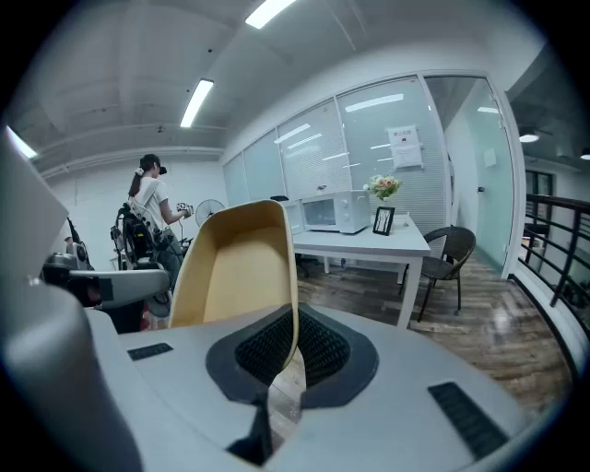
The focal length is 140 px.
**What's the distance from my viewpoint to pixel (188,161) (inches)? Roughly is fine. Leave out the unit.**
109

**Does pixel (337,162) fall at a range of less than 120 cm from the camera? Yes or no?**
No

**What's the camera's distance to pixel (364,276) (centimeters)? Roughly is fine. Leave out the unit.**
159

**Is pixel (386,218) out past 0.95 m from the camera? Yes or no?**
No

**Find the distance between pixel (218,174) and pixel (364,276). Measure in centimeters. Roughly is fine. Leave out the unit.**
409

